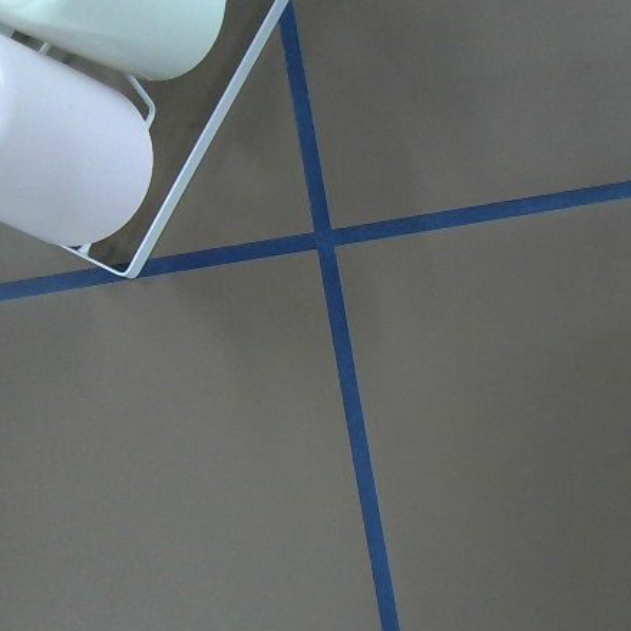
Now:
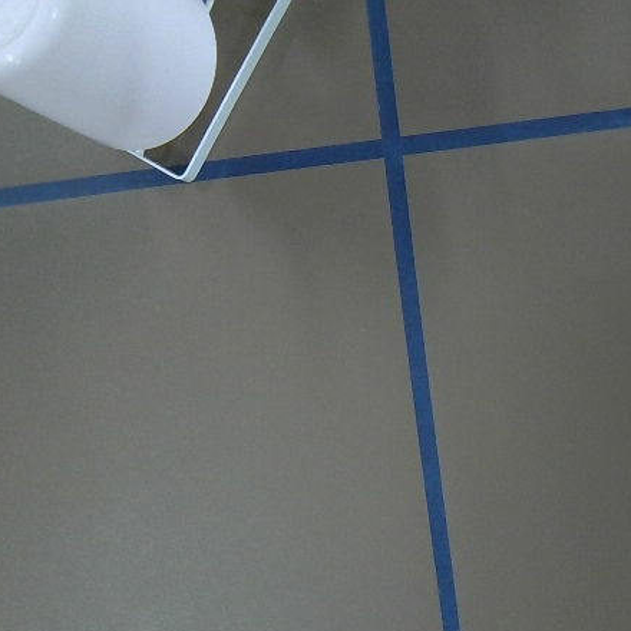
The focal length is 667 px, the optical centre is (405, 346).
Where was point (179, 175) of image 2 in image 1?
[122, 272]
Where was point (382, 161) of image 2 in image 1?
[315, 252]
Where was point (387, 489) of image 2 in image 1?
[333, 570]
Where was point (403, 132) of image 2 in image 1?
[334, 225]
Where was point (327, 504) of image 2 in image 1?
[273, 590]
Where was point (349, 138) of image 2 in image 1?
[283, 232]
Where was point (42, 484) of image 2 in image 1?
out of view
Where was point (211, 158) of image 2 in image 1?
[153, 255]
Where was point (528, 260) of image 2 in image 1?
[456, 336]
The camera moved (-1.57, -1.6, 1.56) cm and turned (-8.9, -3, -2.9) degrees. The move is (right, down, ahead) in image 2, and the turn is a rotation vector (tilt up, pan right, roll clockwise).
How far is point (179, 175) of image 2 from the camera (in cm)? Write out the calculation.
Match in image 1: (122, 272)
Lens distortion: small
With the camera's turn undone = (122, 272) rotated by (8.9, 3, 2.9) degrees = (161, 153)
Parallax in y = 153 - 175 = -22 px
Pixels from centre = 153 - 346 = -193 px
Depth = (focal length * move down - pixels from centre * move ahead) / parallax = (667 * (-1.6) - (-193) * 1.56) / (-22) = (-1067.2 - (-301.08)) / (-22) = -766.12 / (-22) = 34.8 cm
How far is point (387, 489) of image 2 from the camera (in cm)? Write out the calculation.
Match in image 1: (333, 570)
Lens distortion: small
With the camera's turn undone = (333, 570) rotated by (8.9, 3, 2.9) degrees = (362, 456)
Parallax in y = 456 - 489 = -33 px
Pixels from centre = 456 - 346 = 110 px
Depth = (focal length * move down - pixels from centre * move ahead) / parallax = (667 * (-1.6) - 110 * 1.56) / (-33) = (-1067.2 - 171.6) / (-33) = -1238.8 / (-33) = 37.5 cm
